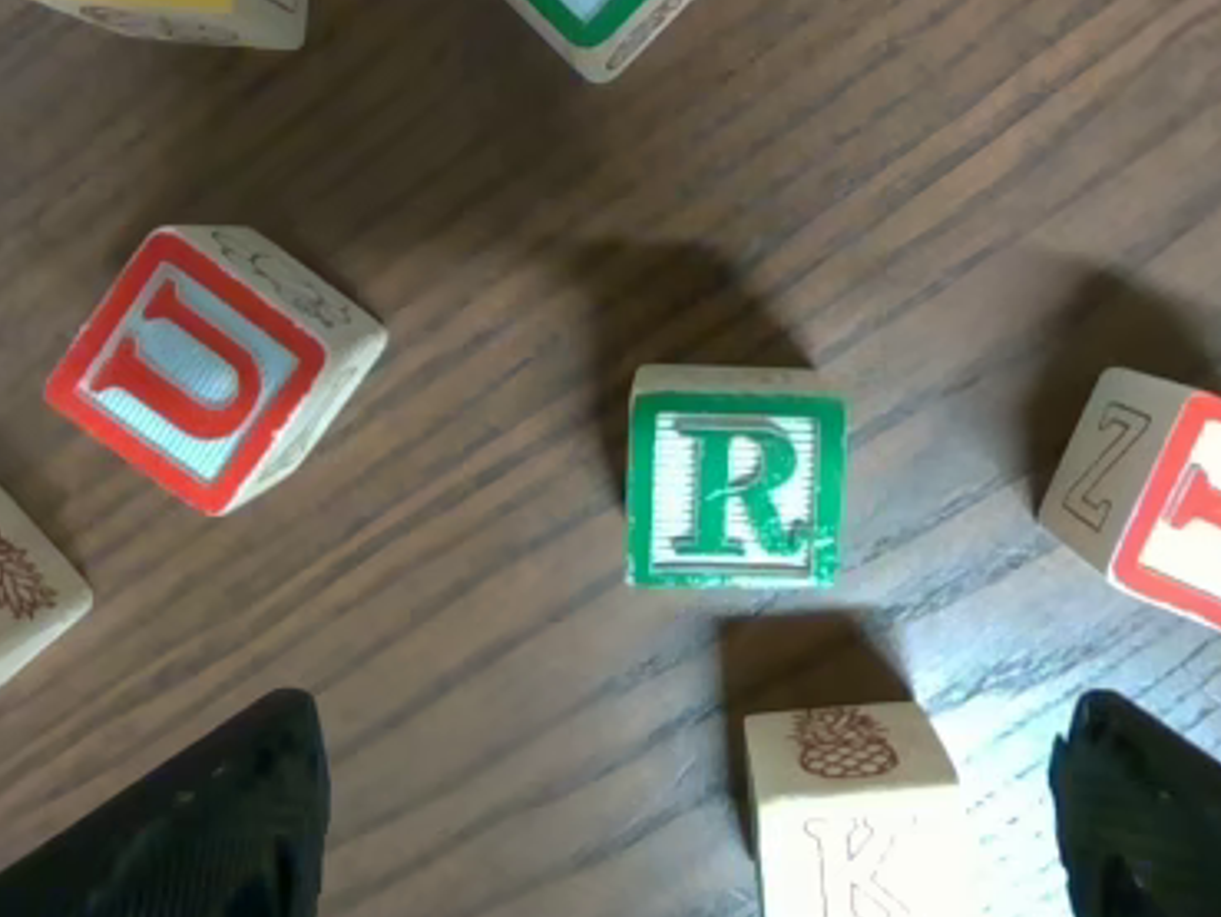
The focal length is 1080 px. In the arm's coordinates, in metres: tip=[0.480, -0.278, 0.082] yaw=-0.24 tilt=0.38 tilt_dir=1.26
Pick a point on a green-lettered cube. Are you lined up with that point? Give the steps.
Green-lettered cube: pixel (736, 432)
Where the gripper would land: (665, 583)
Gap right in the picture ≈ 0.009 m
Gap up in the picture ≈ 0.022 m
Picture right, in the arm's axes = (cos(yaw), sin(yaw)) = (cos(-0.24), sin(-0.24)) = (0.971, -0.238)
Picture up, in the arm's axes = (-sin(yaw), cos(yaw)) = (0.238, 0.971)
Move = gap right · picture right + gap up · picture up = 0.009 · (0.971, -0.238) + 0.022 · (0.238, 0.971) = (0.014, 0.019) m
Target = tip + move = (0.480, -0.278) + (0.014, 0.019) = (0.494, -0.259) m
Length of the move = √(0.014² + 0.019²) = 0.024 m
Lined up (within 0.02 m)? 0.024 ≥ 0.02, so no
